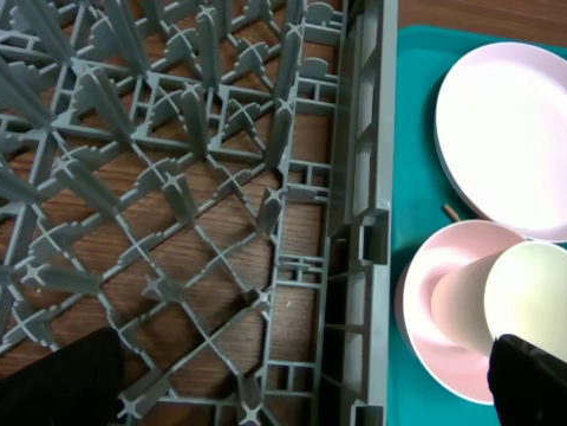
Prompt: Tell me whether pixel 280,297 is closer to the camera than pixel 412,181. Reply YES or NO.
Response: YES

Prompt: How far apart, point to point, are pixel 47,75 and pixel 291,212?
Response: around 195 mm

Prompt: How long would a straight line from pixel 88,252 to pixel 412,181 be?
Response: around 247 mm

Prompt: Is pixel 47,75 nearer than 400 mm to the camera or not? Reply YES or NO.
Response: YES

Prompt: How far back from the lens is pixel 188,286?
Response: around 257 mm

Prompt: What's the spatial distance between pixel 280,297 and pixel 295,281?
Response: around 16 mm

